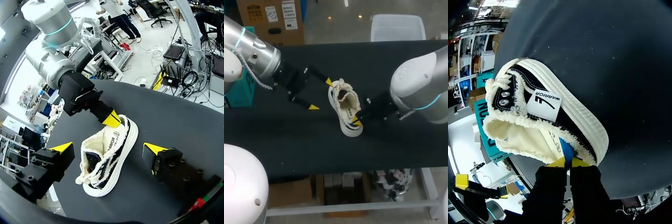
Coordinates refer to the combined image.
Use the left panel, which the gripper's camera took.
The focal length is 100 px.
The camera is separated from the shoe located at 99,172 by 188 millimeters.
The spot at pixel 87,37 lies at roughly 1583 millimeters from the camera.
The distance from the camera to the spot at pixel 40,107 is 3525 millimeters.
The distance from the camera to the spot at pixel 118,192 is 206 millimeters.
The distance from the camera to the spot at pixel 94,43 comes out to 1202 millimeters.
